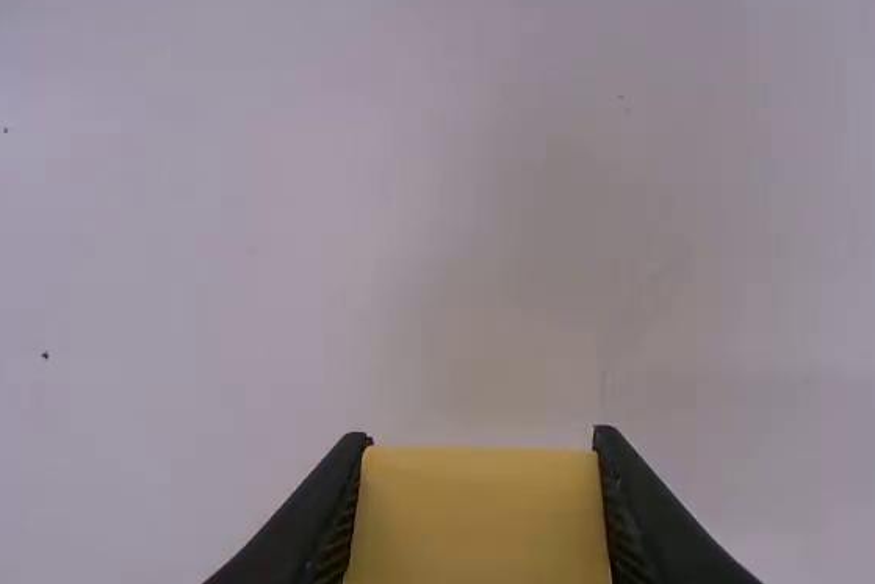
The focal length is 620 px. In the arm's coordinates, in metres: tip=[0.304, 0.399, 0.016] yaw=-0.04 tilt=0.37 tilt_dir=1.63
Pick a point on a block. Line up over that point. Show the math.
Block: at (481, 531)
Spot straight below the gripper: (477, 465)
Offset right in the image: about 0.001 m
Offset up in the image: about 0.000 m
Image right, in the arm's axes = (cos(yaw), sin(yaw)) = (cos(-0.04), sin(-0.04)) = (0.999, -0.040)
Image up, in the arm's axes = (-sin(yaw), cos(yaw)) = (0.040, 0.999)
Move = offset right * image right + offset up * image up = 0.001 * (0.999, -0.040) + 0.000 * (0.040, 0.999) = (0.001, 0.000) m
Goal = tip + move = (0.304, 0.399) + (0.001, 0.000) = (0.305, 0.399) m
Distance to move = sqrt(0.001^2 + 0.000^2) = 0.001 m
Lined up before the move (within 0.02 m)? 0.001 < 0.02, so yes
